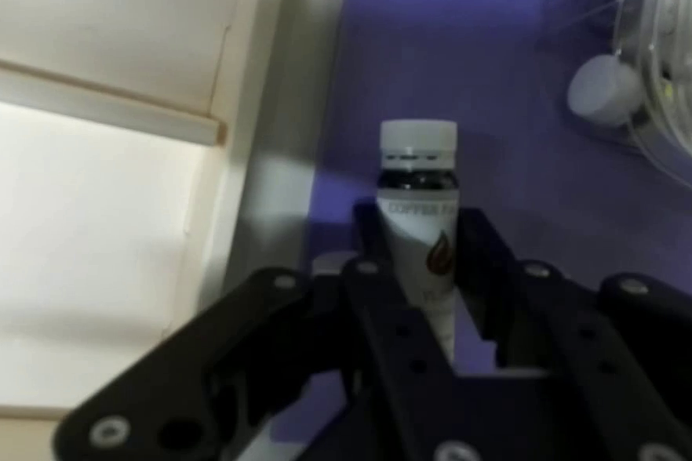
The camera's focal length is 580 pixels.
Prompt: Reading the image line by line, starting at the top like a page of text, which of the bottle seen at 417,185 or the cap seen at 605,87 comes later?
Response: The bottle

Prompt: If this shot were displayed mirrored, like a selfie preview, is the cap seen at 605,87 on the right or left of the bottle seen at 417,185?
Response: Left

